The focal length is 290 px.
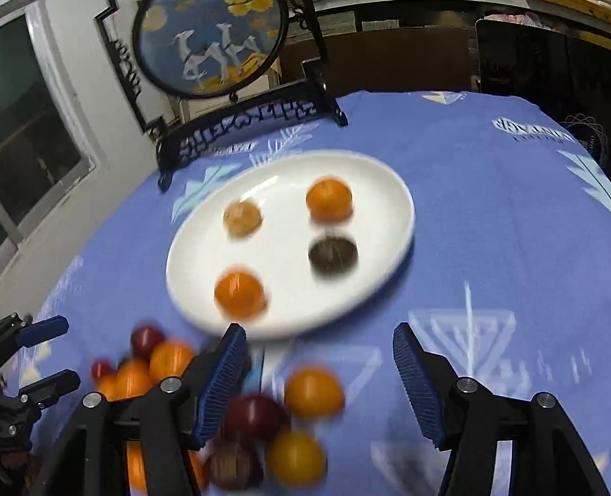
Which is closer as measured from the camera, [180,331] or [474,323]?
[474,323]

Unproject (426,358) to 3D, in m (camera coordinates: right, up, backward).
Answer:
(0.041, -0.038, -0.088)

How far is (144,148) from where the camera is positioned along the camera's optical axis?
1.334 metres

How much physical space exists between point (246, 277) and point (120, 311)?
0.674 ft

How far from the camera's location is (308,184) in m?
0.357

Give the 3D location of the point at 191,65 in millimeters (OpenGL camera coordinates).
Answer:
(-227, 354, -450)

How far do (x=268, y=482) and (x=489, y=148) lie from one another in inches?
18.07

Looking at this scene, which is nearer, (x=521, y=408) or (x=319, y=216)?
(x=521, y=408)

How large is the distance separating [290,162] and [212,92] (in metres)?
0.286

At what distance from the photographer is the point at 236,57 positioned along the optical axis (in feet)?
1.510

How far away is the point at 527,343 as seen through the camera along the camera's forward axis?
0.156 metres

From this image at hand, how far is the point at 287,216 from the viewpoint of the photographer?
1.086 feet

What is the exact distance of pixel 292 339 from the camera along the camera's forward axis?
0.224 m

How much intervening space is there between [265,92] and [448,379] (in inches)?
22.81

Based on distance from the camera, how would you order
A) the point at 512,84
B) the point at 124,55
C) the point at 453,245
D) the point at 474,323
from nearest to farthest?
the point at 474,323
the point at 453,245
the point at 124,55
the point at 512,84

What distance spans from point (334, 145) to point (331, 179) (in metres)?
0.206

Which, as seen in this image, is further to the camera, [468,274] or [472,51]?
[472,51]

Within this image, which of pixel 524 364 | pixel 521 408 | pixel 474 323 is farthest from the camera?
pixel 474 323

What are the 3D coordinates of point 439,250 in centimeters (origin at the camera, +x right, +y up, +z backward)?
(12.3, -0.2, -24.5)

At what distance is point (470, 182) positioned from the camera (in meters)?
0.300

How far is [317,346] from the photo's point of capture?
214mm

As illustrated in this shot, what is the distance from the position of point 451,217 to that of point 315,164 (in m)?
0.180

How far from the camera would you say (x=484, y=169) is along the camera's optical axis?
308 millimetres
